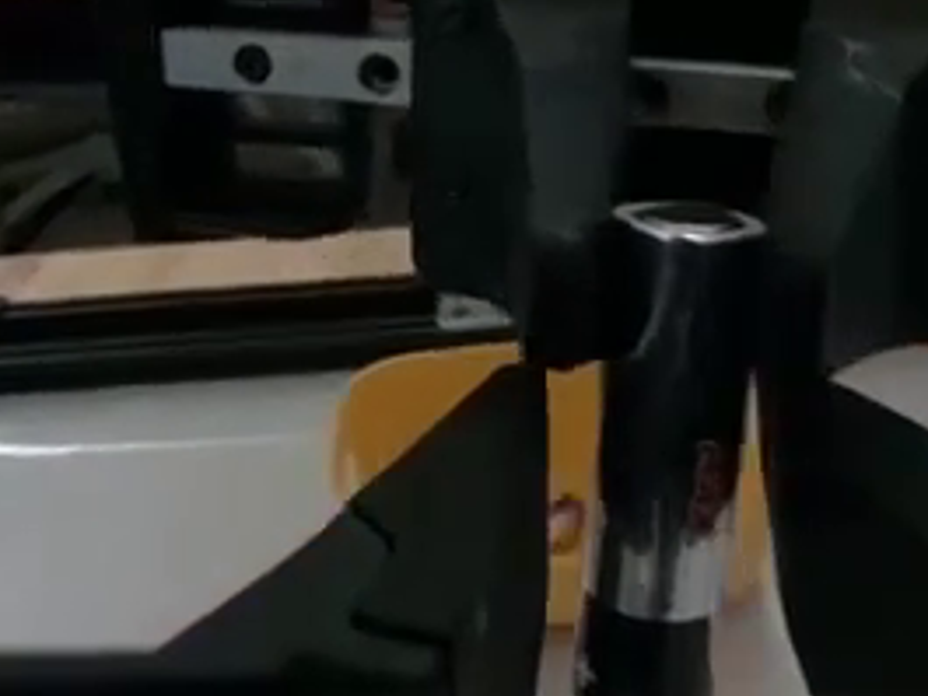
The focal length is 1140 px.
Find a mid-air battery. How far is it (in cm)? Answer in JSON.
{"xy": [660, 466], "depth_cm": 10.0}
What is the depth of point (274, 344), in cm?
56.2
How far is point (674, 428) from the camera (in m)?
0.099
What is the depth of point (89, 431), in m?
0.518
